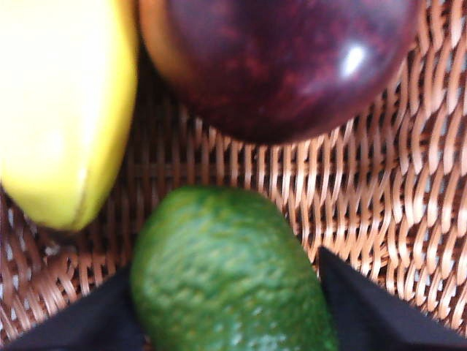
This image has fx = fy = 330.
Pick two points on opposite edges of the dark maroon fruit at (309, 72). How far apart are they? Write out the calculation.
True size ~ 6.1 cm
Opposite edges: (158, 72), (396, 72)
Apparent size = 396 - 158 = 238 px
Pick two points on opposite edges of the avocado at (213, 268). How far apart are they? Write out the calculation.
True size ~ 5.0 cm
Opposite edges: (131, 268), (312, 268)
Apparent size = 312 - 131 = 181 px
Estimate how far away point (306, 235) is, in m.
0.141
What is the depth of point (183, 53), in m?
0.079
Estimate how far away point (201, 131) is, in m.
0.128
